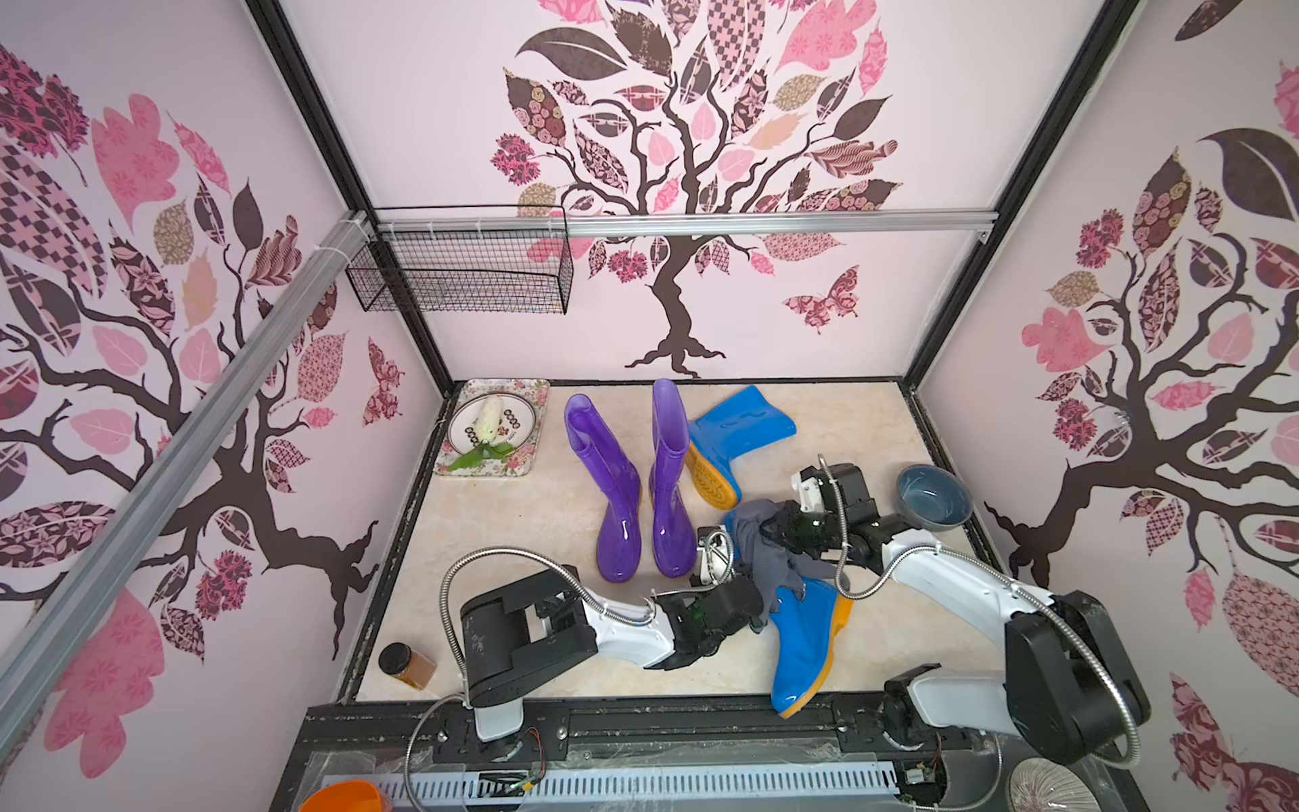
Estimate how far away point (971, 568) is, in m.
0.534
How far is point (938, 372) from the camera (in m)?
1.198
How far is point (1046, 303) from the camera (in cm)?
85.3
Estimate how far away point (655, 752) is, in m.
0.738
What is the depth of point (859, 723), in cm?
74.8
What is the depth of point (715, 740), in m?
0.745
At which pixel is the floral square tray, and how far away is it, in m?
(496, 427), 1.100 m
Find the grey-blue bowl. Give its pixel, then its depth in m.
(931, 500), 1.004 m
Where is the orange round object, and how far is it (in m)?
(333, 796), 0.642 m
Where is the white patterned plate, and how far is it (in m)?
(519, 417), 1.149 m
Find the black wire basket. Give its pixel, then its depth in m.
(450, 274), 1.234 m
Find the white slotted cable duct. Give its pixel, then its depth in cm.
(446, 793), 70.7 cm
